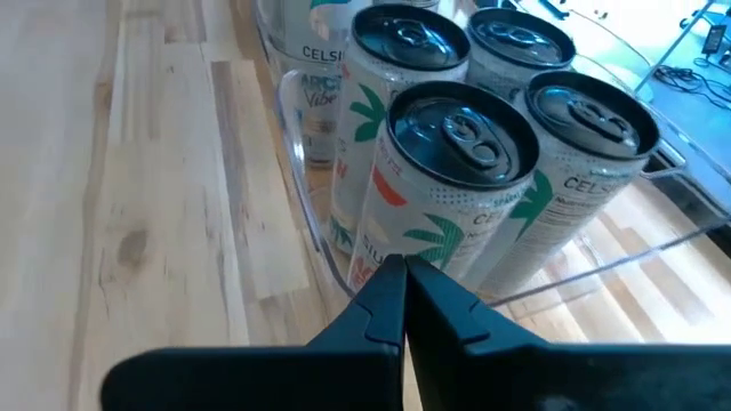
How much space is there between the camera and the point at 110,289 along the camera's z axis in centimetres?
23.2

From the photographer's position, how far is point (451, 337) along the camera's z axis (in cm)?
6.2

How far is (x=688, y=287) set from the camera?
30.3cm

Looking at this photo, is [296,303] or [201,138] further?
[201,138]

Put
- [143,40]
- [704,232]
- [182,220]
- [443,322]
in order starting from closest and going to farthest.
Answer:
[443,322] → [182,220] → [704,232] → [143,40]

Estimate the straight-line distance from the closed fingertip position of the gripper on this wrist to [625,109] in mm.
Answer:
130

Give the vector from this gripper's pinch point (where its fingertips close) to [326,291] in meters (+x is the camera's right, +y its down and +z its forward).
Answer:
(-0.042, 0.040, 0.144)

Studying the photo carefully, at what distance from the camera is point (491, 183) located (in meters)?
0.127

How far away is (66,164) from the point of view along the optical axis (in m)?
0.286

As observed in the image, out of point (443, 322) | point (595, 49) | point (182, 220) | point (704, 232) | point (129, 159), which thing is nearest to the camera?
point (443, 322)

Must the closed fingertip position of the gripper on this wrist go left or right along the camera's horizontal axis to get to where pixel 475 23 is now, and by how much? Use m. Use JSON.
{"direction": "right", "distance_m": 0.043}

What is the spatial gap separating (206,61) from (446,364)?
0.422m

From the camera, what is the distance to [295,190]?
0.304 metres

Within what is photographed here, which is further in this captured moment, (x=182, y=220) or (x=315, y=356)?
(x=182, y=220)

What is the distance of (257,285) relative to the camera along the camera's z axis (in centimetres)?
24.9

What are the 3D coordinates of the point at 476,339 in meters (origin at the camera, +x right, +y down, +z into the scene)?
(0.017, 0.022, 0.060)

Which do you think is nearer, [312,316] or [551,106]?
[551,106]

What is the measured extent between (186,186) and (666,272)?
0.401 metres

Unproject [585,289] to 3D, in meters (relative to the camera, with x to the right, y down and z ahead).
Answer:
(0.166, 0.065, 0.287)

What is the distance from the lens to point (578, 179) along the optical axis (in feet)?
0.484

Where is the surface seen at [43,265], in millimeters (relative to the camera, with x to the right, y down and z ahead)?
(-211, 38, 235)

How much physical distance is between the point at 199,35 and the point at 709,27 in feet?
11.592

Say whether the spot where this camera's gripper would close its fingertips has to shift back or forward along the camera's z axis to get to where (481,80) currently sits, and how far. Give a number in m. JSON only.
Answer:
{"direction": "forward", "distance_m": 0.076}

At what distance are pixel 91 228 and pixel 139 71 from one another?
191 mm

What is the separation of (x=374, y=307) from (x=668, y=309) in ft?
1.059

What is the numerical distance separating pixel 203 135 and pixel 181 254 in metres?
0.121

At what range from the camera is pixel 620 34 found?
9.146 ft
